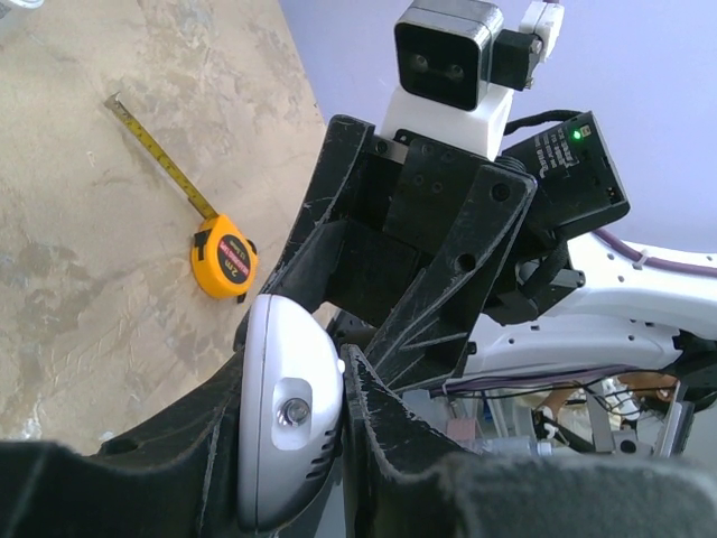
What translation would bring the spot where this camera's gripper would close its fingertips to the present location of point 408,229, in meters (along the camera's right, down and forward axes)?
(0.040, -0.045, 0.086)

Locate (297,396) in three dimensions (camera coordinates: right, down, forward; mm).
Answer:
(-11, 24, 89)

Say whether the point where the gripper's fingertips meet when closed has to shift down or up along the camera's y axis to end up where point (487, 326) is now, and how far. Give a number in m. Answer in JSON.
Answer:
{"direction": "down", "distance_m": 0.030}

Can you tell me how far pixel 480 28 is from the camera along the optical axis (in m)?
0.19

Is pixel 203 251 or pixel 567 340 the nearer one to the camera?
pixel 203 251

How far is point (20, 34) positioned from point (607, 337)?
50.6 centimetres

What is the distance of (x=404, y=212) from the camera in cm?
23.2

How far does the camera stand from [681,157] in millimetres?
660

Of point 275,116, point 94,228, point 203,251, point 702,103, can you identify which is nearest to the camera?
point 94,228

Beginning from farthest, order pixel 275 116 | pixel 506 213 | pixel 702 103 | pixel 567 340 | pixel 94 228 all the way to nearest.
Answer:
1. pixel 702 103
2. pixel 275 116
3. pixel 567 340
4. pixel 94 228
5. pixel 506 213

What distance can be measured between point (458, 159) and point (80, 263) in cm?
21.7

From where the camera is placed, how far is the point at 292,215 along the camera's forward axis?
0.53 meters

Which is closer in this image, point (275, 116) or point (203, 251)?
point (203, 251)

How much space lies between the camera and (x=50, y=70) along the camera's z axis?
0.28m

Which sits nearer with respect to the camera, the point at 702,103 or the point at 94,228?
the point at 94,228

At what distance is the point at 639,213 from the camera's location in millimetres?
707

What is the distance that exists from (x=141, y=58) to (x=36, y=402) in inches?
10.25

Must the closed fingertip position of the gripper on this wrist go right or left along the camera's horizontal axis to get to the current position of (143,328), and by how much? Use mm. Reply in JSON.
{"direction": "left", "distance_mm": 122}

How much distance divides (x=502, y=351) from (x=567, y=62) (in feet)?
1.32

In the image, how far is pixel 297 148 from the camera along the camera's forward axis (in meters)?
0.58

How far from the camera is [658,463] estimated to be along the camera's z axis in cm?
3.8

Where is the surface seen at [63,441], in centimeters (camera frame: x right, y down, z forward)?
(-15.2, 8.9, 23.7)

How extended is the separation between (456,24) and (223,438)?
181 mm

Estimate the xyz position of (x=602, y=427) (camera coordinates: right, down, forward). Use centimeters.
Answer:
(41.7, 27.2, 84.3)

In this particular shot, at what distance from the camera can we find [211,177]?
0.41 m

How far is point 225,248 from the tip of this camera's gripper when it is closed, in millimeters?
241

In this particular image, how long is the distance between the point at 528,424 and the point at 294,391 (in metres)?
1.45
